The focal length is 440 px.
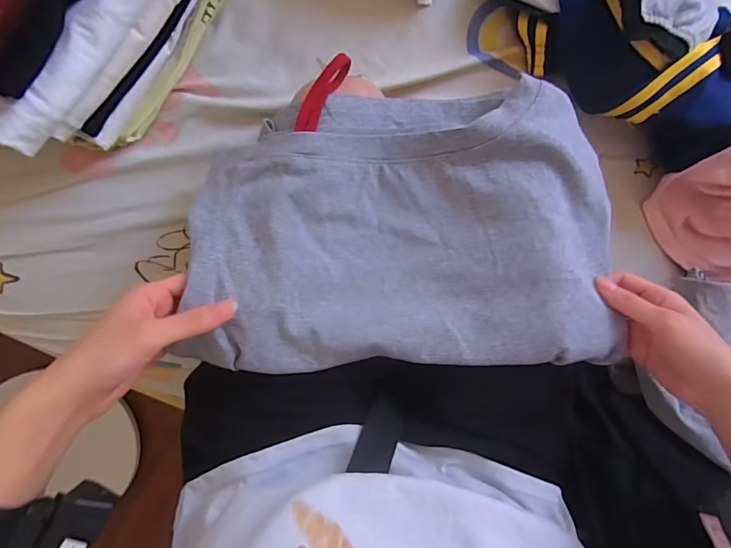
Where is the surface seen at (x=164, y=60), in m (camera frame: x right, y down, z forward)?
(-0.192, -0.204, 0.426)

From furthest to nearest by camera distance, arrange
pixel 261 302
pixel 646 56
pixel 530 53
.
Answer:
1. pixel 530 53
2. pixel 646 56
3. pixel 261 302

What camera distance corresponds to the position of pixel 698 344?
31.7 cm

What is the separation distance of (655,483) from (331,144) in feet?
1.36

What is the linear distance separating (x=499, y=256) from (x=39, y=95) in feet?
1.21

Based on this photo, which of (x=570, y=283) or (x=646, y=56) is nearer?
(x=570, y=283)

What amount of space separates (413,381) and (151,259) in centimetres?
29.6

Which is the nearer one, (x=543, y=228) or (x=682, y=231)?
(x=543, y=228)

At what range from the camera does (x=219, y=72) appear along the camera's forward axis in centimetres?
45.7

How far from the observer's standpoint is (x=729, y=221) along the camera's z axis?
456mm

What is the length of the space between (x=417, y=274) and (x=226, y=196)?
0.557 feet

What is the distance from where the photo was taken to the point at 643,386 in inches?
17.00

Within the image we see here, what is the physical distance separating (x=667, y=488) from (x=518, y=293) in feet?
0.77

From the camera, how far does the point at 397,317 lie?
0.35 metres

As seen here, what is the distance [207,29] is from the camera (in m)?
0.45

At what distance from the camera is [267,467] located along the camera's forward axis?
14.04 inches

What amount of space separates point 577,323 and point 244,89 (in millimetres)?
392

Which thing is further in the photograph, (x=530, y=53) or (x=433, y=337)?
(x=530, y=53)

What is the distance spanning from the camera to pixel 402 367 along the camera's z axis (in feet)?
1.34

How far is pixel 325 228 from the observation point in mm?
357

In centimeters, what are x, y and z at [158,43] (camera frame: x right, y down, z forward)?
(-18.6, -20.7, 40.0)

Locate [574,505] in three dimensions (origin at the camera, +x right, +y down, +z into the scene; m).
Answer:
(0.201, 0.222, 0.419)

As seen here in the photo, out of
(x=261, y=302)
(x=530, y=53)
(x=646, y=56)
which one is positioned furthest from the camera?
(x=530, y=53)
